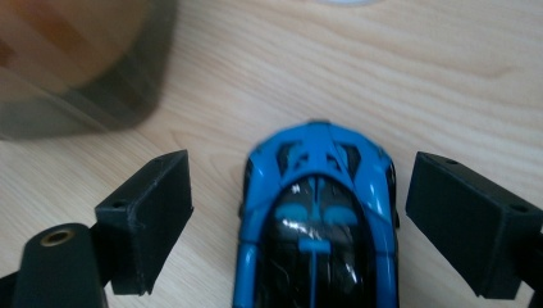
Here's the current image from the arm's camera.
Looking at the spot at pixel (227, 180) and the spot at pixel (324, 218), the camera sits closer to the spot at pixel (324, 218).
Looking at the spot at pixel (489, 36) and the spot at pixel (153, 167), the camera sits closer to the spot at pixel (153, 167).
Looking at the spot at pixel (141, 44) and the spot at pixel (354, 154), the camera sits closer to the spot at pixel (354, 154).
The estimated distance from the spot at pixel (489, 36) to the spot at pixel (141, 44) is 23 cm.
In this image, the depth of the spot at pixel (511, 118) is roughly 14 cm.
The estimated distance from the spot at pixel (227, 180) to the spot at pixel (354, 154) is 7 cm.
